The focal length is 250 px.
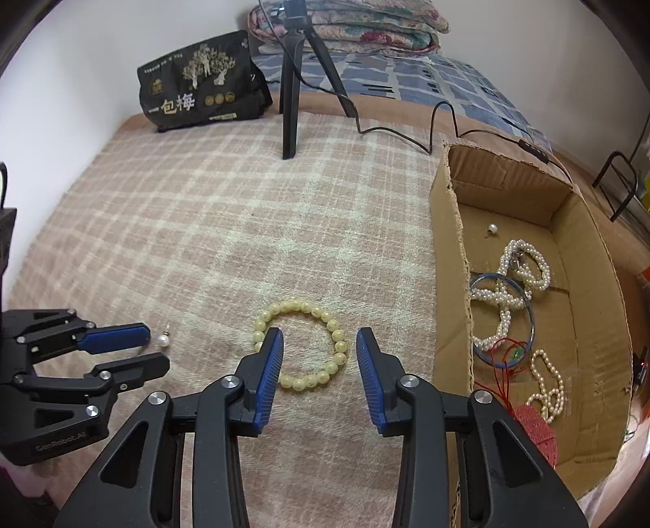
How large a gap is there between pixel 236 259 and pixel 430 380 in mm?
165

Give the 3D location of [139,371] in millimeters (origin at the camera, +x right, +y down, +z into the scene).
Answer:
(-107, 60, 111)

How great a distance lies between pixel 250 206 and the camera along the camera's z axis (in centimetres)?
21.8

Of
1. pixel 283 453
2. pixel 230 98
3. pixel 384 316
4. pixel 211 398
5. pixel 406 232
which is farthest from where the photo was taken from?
pixel 230 98

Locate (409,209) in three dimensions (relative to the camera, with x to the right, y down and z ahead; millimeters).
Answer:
(80, -54, 209)

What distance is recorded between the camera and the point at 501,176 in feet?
0.560

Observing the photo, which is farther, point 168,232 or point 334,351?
point 168,232

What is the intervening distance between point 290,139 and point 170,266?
0.185 meters

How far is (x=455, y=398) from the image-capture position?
7.1 cm

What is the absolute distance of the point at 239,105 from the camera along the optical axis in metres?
0.298

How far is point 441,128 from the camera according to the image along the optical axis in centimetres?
29.1

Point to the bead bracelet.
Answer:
(301,345)

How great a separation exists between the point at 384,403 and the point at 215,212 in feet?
0.696

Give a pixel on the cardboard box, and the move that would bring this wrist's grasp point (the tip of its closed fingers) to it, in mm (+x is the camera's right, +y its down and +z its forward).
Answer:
(451,260), offset (75, -42, 2)

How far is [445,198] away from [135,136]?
1.825 feet

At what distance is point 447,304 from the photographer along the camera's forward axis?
0.132 meters

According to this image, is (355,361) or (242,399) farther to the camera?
(355,361)

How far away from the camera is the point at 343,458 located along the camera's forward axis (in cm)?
11.5

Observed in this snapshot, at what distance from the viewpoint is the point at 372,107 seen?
323 millimetres
